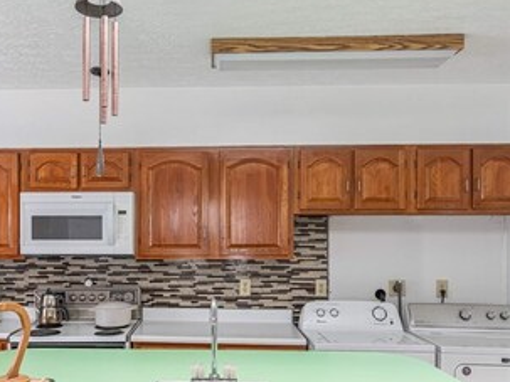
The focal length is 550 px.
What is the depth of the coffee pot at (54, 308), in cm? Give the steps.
Endpoints: (52, 290), (52, 327)
True size ≈ 23.6 cm
Size in pixels = 327 - 290 = 37 px
Depth = focal length · true size / size in pixels = 550 · 23.6 / 37 = 350.8 cm
